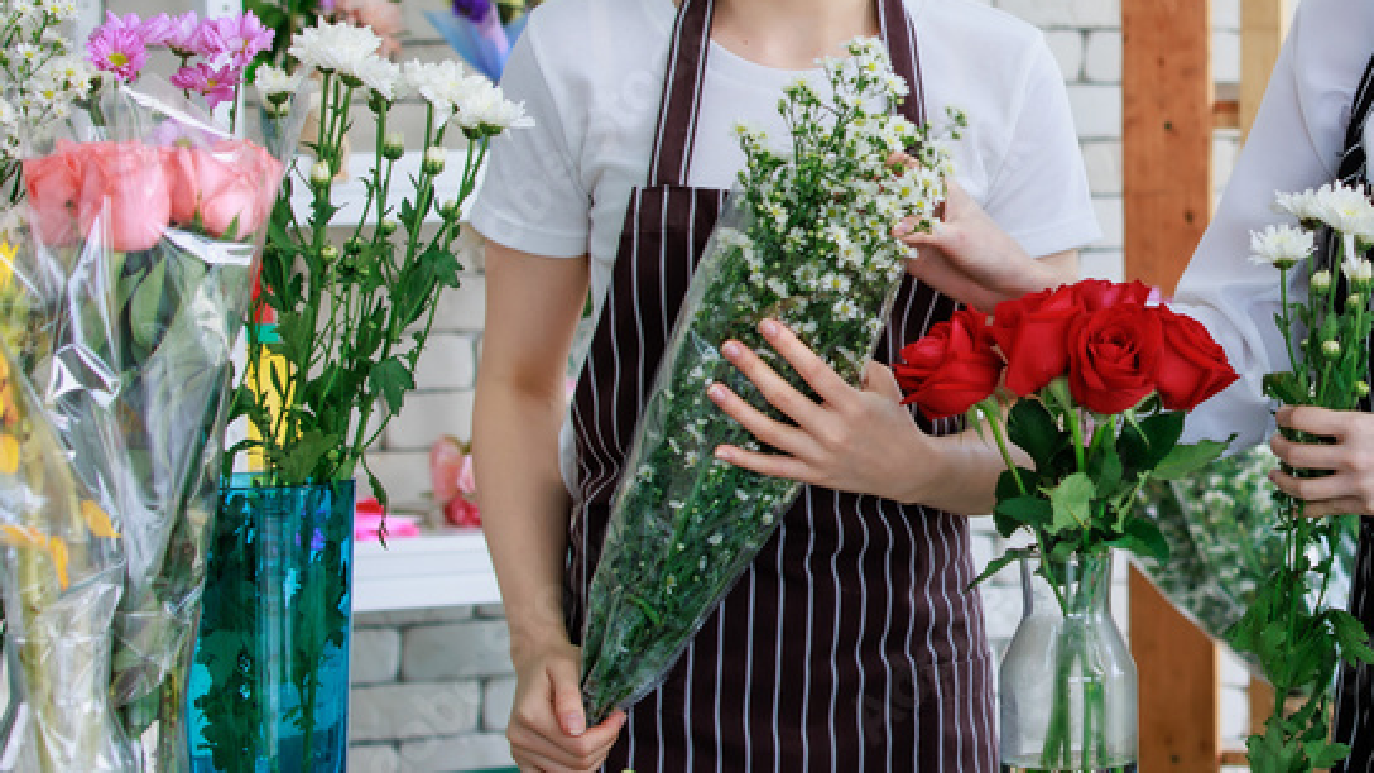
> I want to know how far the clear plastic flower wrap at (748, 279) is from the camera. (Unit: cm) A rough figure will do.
210 cm
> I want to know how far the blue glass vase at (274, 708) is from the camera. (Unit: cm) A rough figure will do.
216 cm
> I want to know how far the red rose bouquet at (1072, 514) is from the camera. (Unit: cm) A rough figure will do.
198 cm
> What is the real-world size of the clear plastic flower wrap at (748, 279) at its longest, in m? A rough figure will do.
0.42 m
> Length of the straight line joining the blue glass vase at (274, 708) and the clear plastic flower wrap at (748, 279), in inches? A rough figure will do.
15 in
